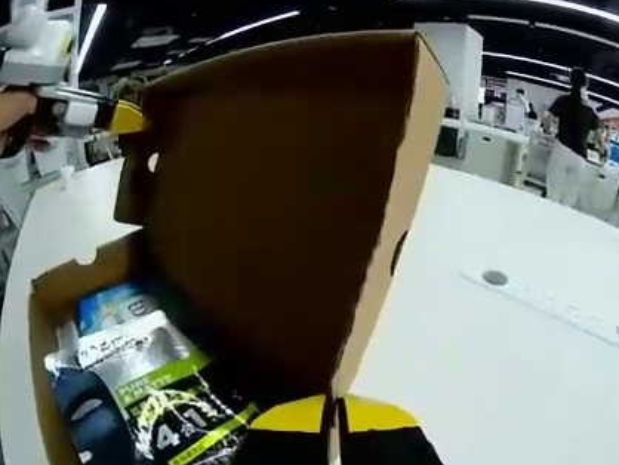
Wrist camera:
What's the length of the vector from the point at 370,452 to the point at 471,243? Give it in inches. 18.8 inches
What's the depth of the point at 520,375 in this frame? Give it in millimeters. 226 millimeters
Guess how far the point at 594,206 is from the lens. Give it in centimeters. 180.3 centimeters
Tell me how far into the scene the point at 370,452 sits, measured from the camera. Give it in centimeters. 6.6 centimeters
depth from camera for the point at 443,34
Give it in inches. 168.0 inches
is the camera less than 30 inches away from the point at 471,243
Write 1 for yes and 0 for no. 1
